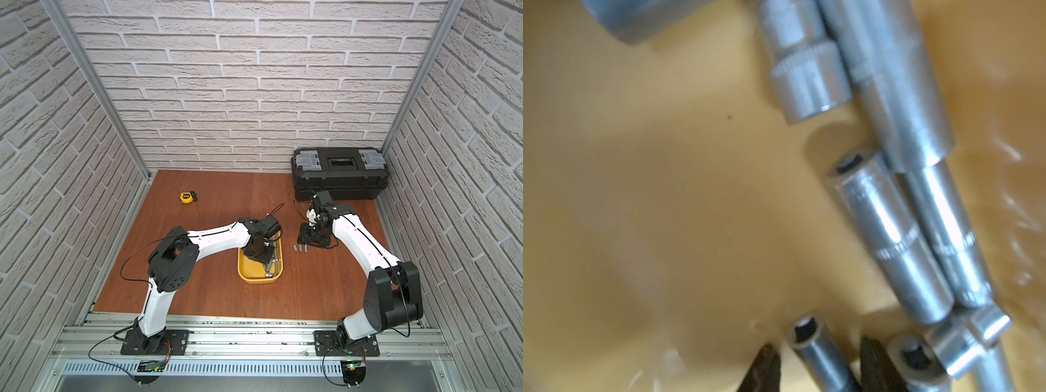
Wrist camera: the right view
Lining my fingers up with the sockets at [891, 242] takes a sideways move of 1.7 cm right.
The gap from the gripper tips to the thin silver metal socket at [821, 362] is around 1.0 cm.
